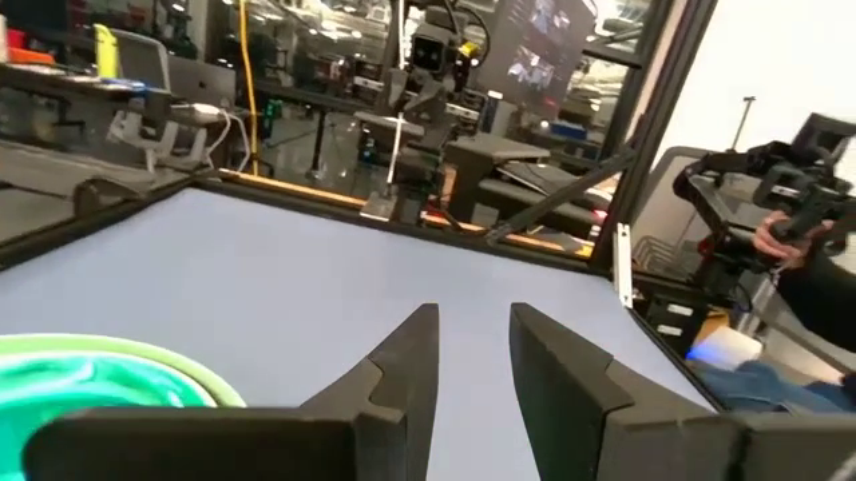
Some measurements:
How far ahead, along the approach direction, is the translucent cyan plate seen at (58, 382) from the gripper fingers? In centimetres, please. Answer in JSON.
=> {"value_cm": 11.5}
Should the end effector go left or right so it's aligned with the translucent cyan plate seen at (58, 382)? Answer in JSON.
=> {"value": "left"}
